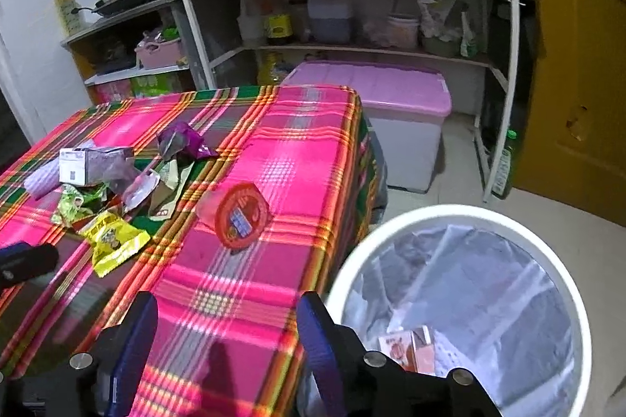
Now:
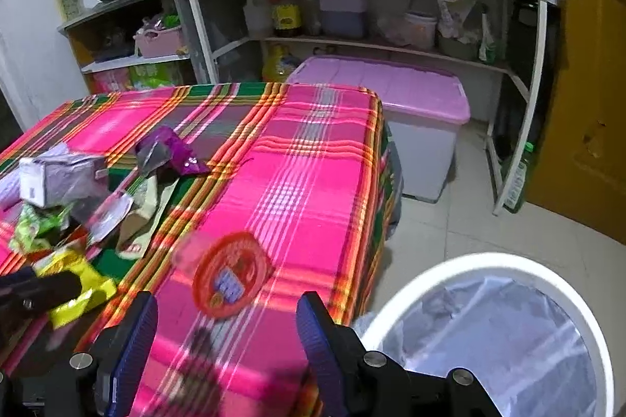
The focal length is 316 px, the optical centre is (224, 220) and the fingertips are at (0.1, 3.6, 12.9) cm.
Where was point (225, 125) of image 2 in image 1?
[228, 121]
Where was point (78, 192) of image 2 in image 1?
[112, 173]
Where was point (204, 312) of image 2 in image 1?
[223, 244]
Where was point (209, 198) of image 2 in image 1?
[219, 174]
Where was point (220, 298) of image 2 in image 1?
[234, 232]
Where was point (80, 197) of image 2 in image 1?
[114, 178]
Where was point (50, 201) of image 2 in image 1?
[90, 180]
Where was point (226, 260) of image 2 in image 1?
[237, 202]
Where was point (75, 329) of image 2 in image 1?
[117, 274]
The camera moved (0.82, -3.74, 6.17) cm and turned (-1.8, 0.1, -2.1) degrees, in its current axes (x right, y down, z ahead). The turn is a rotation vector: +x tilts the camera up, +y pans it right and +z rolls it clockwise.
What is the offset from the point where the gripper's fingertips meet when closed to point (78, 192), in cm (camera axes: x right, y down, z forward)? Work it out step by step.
Match in image 1: (112, 173)
Lens distortion: too large to triangulate
Depth by eye ≈ 21.5 cm
Right of the camera ≈ -10.9 cm
Down from the camera ≈ -2.1 cm
From the fingertips = (right, down, depth) - fingertips = (-10.9, -2.1, 21.5) - (0.1, 3.6, 12.9) = (-11.0, -5.7, 8.6) cm
Between the fingers? no
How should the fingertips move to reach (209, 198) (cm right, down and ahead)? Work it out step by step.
Match in image 1: (219, 174)
Lens distortion: small
Without the rotation = (219, 174) rotated by (1.8, -0.1, 2.1) degrees = (220, 164)
Disparity in y = 164 - 198 = -34 px
Pixels from centre = 164 - 220 = -56 px
Depth = (focal length · move down - pixels from centre · move ahead) / disparity = (316 · (-3.74) - (-56) · 6.17) / (-34) = (-1181.84 - (-345.52)) / (-34) = -836.32 / (-34) = 24.6 cm
Right of the camera = (x - centre x) · depth / focal length = (209 - 224) · 24.6 / 316 = -1.2 cm
Down from the camera = (y - centre y) · depth / focal length = (198 - 220) · 24.6 / 316 = -1.7 cm
From the fingertips = (right, down, depth) - fingertips = (-1.2, -1.7, 24.6) - (0.1, 3.6, 12.9) = (-1.3, -5.3, 11.7) cm
Between the fingers? no
